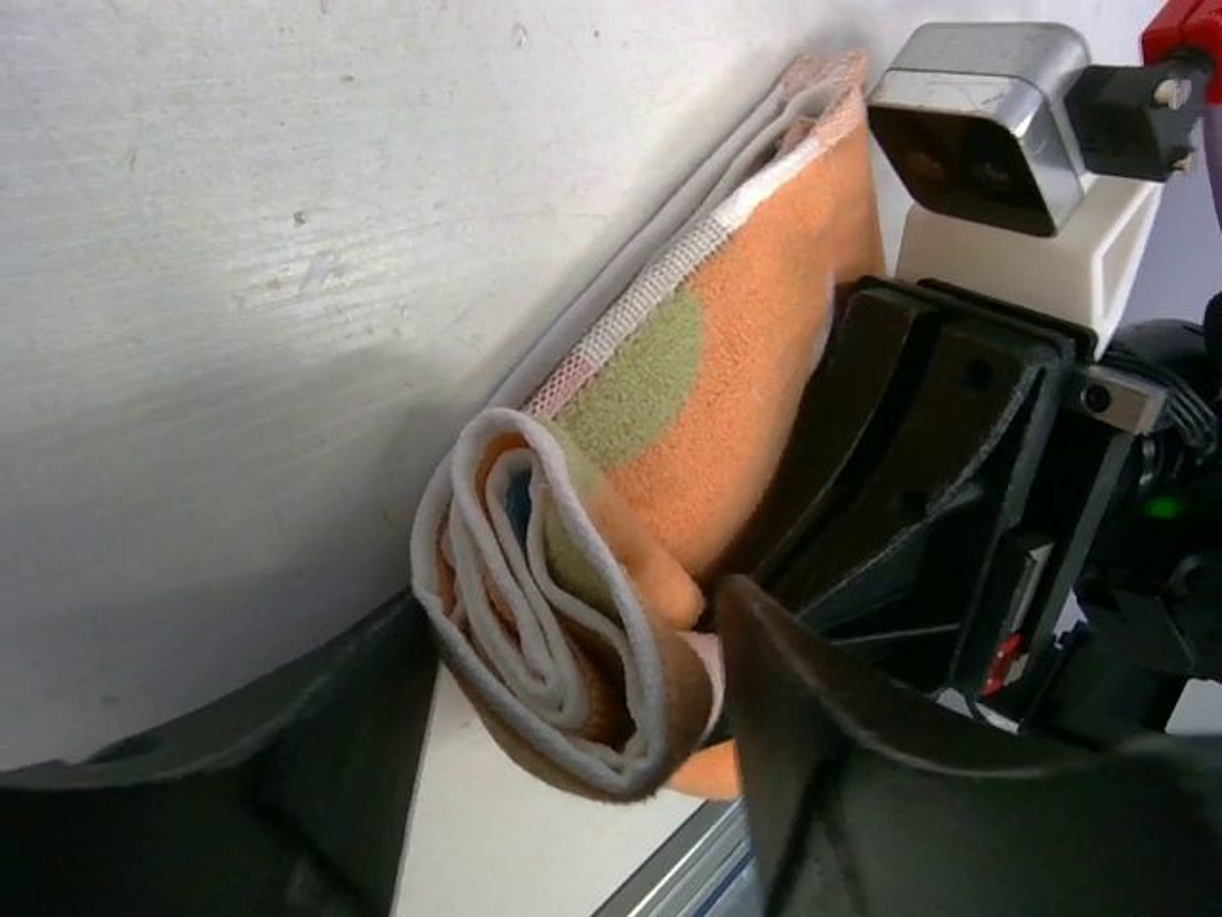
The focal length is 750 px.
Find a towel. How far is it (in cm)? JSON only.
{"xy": [583, 507], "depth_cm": 11.9}
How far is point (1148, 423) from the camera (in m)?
0.16
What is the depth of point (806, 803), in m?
0.08
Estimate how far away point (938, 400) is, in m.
0.17
